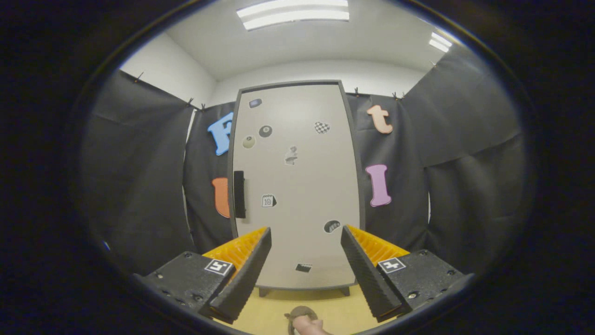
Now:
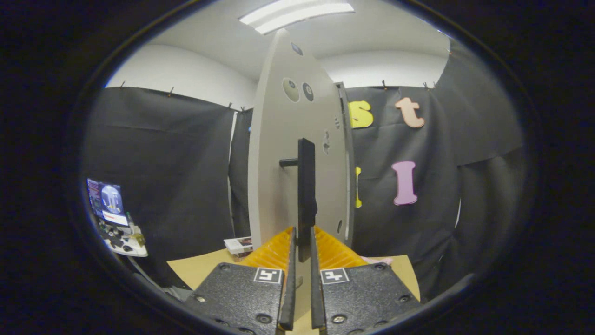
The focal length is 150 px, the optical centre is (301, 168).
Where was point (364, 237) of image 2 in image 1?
hidden
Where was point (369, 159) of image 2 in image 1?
hidden
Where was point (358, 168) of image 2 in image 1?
hidden
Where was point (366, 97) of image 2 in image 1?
hidden
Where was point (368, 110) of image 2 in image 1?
hidden
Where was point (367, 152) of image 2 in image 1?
hidden
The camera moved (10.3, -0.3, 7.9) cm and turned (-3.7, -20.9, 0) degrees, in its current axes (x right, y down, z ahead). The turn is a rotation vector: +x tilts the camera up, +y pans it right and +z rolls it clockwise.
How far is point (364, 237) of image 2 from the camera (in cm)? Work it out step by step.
In image 1: hidden, so can't triangulate
Depth by eye ≈ 83.2 cm
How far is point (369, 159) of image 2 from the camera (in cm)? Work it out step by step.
In image 1: hidden, so can't triangulate
Depth by eye ≈ 89.4 cm
